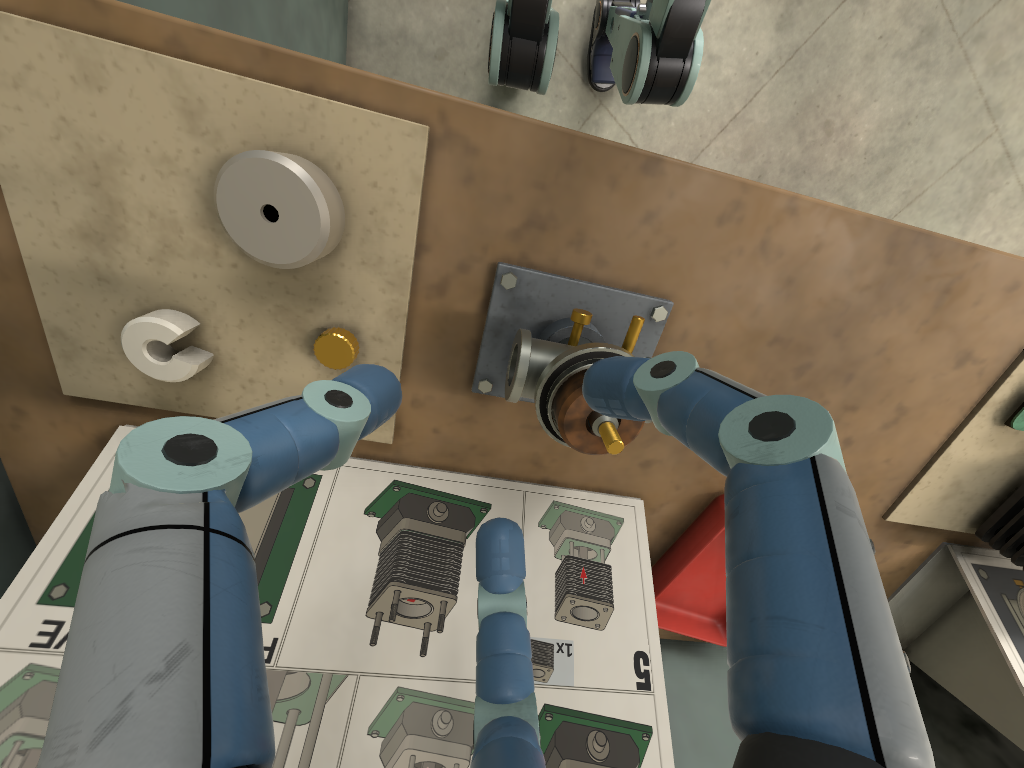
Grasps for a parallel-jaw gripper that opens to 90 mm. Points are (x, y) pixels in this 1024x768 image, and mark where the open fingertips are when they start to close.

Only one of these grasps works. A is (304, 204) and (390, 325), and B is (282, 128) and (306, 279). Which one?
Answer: B

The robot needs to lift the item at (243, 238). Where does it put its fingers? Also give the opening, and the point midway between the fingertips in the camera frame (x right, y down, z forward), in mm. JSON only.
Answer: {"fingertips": [[260, 128], [314, 278]], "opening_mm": 81, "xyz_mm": [-129, -101, 233]}

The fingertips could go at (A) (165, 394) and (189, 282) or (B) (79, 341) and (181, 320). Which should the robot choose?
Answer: A

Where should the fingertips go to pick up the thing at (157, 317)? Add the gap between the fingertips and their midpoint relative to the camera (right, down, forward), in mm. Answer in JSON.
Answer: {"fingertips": [[132, 298], [211, 384]], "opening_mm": 67, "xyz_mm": [-225, -27, 267]}

